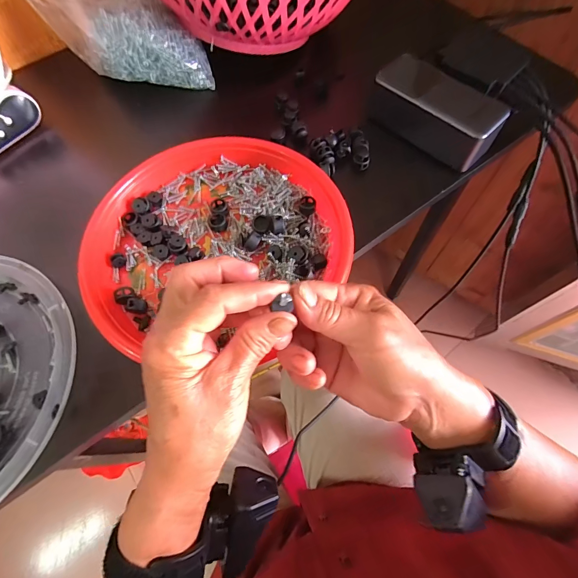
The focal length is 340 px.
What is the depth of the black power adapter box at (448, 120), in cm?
35.5
